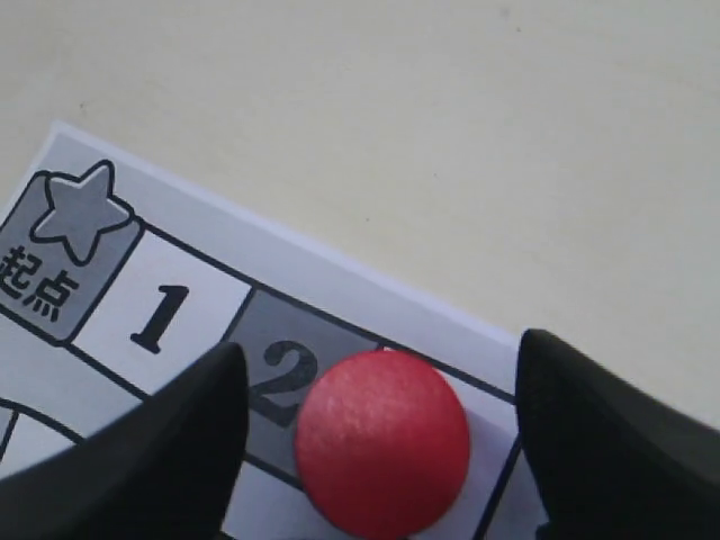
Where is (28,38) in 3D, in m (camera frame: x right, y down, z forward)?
(-0.139, -0.088, 0.236)

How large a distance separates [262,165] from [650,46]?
137 millimetres

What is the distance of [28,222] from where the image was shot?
0.204 metres

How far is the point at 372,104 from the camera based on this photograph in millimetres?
197

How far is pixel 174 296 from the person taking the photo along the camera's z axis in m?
0.184

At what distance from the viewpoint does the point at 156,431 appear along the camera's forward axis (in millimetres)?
80

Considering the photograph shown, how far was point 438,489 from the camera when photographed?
0.104 meters

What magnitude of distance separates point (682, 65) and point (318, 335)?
5.76 inches

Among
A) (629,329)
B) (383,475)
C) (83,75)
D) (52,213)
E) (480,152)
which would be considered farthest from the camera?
(83,75)

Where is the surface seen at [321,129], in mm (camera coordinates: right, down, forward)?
(-13, -41, 197)

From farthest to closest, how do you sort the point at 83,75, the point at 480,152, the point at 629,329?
the point at 83,75 > the point at 480,152 > the point at 629,329

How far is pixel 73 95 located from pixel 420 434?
19.5 cm

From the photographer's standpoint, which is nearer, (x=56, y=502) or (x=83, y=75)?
(x=56, y=502)

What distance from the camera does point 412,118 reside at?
0.631 feet

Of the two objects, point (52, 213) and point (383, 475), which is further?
point (52, 213)

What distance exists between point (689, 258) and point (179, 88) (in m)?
0.183

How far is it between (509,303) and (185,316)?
10.3 cm

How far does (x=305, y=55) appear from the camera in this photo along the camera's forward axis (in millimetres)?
209

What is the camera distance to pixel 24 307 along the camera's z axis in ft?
0.631

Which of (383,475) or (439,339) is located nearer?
(383,475)

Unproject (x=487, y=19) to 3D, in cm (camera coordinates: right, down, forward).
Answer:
(4.6, -8.2, 20.1)

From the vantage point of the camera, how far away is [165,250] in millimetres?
191

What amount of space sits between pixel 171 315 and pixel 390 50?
12.1cm
